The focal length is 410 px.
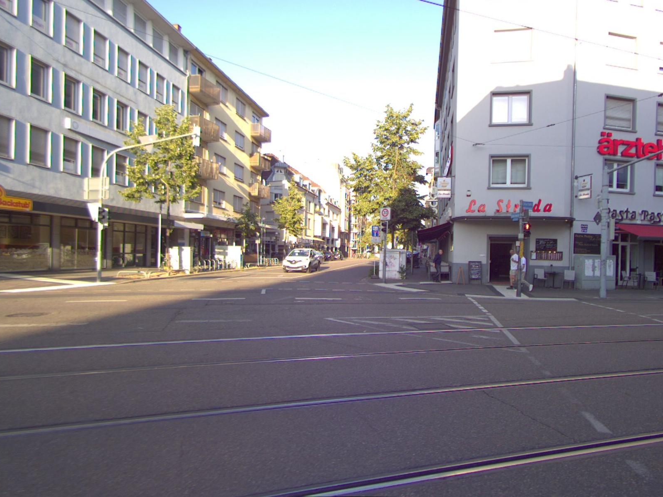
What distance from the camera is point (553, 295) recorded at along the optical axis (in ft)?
50.9

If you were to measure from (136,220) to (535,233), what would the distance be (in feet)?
76.5

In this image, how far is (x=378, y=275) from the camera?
2313 cm

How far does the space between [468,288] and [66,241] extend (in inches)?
1011

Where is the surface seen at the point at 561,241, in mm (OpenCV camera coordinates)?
(11398, -333, 19740)

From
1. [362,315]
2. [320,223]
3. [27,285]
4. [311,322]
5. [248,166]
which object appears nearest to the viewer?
[311,322]

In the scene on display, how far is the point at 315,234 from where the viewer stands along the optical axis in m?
72.4

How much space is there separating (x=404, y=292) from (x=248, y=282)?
656 centimetres

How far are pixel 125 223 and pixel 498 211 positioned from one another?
2354cm

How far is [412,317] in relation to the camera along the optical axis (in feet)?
29.0

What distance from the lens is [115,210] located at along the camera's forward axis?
22.7 meters

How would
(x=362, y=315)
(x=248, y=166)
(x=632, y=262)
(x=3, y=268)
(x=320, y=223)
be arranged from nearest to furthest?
1. (x=362, y=315)
2. (x=3, y=268)
3. (x=632, y=262)
4. (x=248, y=166)
5. (x=320, y=223)

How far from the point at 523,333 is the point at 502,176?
1541 cm

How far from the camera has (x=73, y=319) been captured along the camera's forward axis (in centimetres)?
809

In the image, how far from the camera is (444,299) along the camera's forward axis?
12798 mm

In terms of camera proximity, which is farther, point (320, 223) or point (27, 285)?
point (320, 223)

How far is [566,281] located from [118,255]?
83.8 feet

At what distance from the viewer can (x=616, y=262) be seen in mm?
21362

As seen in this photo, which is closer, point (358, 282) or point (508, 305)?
point (508, 305)

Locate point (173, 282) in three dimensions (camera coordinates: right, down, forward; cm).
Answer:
(-650, 134, 1720)

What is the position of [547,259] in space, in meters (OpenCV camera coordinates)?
(10.76, 0.55, 19.88)

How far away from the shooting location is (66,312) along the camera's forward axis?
9040 mm

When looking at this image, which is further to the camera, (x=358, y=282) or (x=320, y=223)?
(x=320, y=223)
